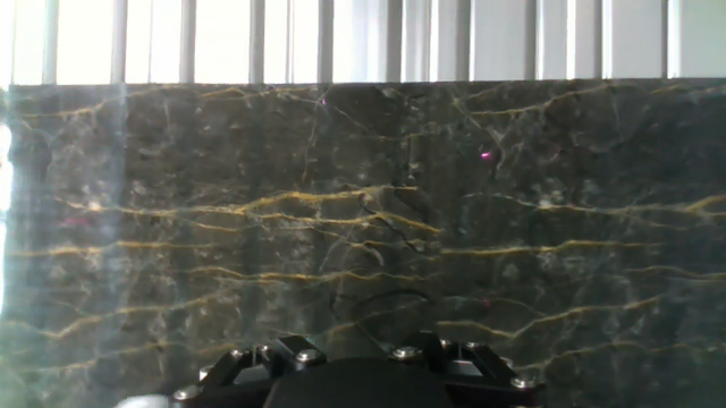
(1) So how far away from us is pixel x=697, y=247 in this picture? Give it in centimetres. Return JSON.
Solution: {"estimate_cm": 30}
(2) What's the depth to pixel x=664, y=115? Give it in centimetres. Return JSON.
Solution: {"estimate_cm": 30}
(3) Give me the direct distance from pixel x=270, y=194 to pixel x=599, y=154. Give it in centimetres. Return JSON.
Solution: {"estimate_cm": 19}
